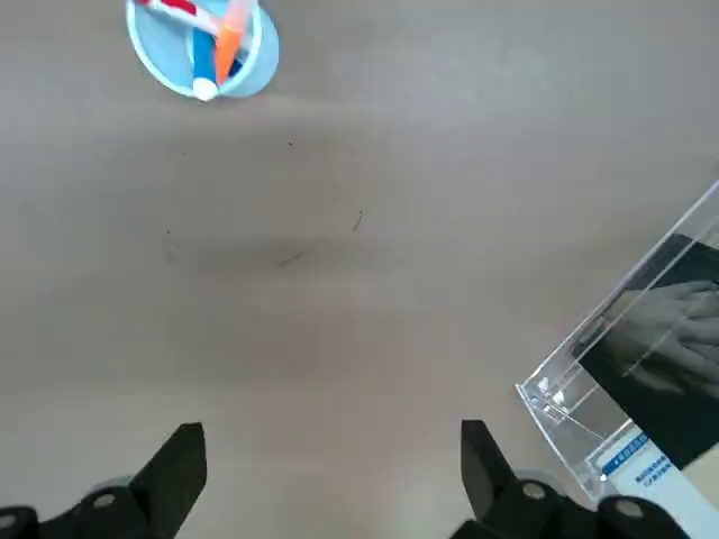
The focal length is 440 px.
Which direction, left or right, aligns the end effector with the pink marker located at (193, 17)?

left

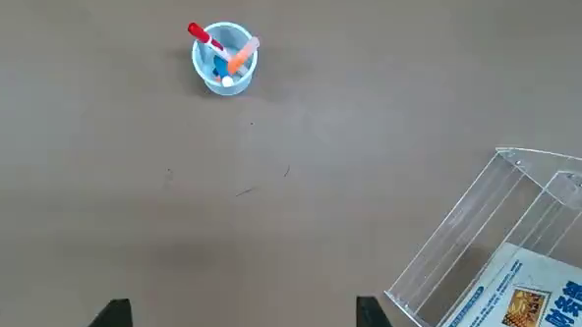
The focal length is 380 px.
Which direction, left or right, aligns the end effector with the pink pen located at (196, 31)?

left

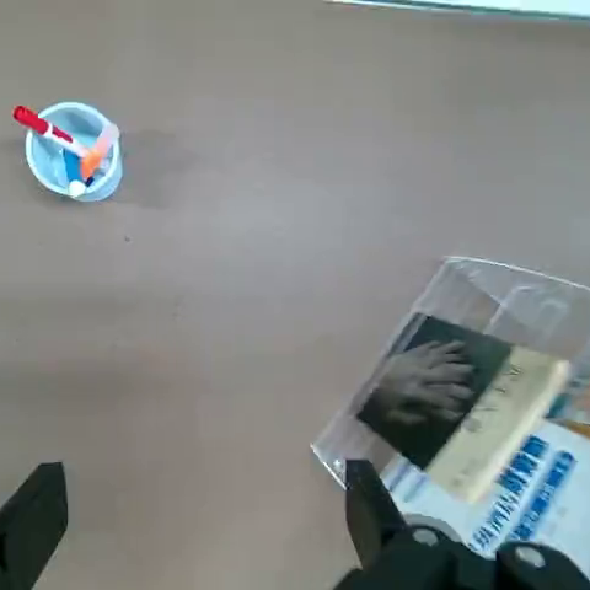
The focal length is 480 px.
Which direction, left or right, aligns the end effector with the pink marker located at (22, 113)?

left

